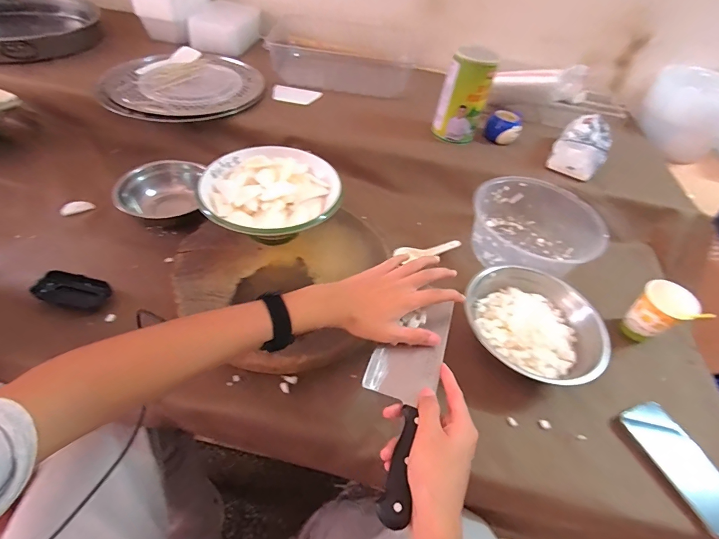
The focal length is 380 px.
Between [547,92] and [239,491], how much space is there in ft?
4.24

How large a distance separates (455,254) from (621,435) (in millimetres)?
361

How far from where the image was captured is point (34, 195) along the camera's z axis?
735 millimetres

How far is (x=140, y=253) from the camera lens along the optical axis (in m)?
0.65

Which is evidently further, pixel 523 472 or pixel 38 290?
pixel 38 290

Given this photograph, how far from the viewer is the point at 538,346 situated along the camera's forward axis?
0.58m

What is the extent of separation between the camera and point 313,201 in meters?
0.65

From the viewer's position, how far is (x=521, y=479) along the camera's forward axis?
507 millimetres

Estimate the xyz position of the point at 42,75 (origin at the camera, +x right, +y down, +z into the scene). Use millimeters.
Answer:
(-772, -474, 888)

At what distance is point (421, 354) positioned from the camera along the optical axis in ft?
1.53

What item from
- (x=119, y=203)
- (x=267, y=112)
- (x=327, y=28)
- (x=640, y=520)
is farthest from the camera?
(x=327, y=28)

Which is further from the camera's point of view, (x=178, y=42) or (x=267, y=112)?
(x=178, y=42)

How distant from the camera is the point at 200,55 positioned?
0.98 metres

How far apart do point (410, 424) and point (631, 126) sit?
997 mm

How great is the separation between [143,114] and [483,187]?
72.8cm

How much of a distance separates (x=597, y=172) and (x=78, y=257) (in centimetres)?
105.0

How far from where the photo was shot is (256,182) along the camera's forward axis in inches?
25.15

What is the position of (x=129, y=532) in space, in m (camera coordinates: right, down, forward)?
(-0.288, 0.328, 0.481)

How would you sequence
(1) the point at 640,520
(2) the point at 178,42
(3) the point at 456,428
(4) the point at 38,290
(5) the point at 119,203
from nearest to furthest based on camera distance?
1. (3) the point at 456,428
2. (1) the point at 640,520
3. (4) the point at 38,290
4. (5) the point at 119,203
5. (2) the point at 178,42

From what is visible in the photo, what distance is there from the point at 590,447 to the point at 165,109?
97.7 centimetres

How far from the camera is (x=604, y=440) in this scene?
0.54 m

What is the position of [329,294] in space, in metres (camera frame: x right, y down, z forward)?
(-0.036, 0.028, 0.447)

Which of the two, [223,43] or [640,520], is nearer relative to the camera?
[640,520]
